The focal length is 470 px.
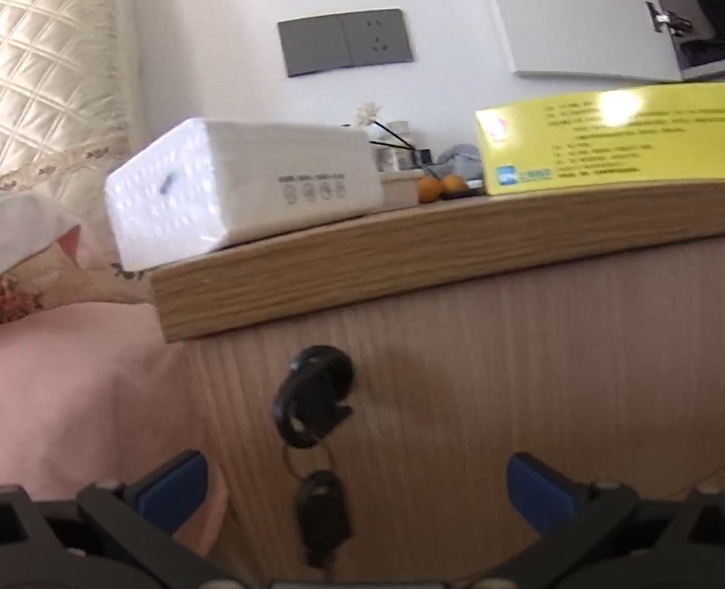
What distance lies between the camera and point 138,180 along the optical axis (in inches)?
7.98

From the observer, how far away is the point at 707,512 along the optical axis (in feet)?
0.22

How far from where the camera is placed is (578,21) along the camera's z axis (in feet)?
1.93

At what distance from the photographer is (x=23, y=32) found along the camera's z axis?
0.38 metres

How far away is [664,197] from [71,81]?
0.54m

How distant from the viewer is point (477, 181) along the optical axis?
0.51 metres

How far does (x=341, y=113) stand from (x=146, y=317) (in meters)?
0.37

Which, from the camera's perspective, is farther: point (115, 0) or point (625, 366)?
point (115, 0)

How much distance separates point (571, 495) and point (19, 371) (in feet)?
0.83

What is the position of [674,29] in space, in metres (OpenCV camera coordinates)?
(0.558, -0.503, 0.601)

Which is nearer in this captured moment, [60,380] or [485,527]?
[485,527]

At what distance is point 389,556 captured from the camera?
18.2 centimetres

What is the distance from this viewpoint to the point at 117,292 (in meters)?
0.44

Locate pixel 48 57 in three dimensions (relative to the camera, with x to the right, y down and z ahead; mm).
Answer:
(-350, -282, 388)

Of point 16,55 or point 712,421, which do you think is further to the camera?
point 16,55

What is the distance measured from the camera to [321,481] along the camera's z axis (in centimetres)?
14.0

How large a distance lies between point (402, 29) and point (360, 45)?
2.63 inches

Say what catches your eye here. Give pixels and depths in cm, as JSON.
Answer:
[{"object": "wooden nightstand", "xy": [492, 281], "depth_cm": 16.7}, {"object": "key", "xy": [313, 395], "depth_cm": 14.3}]
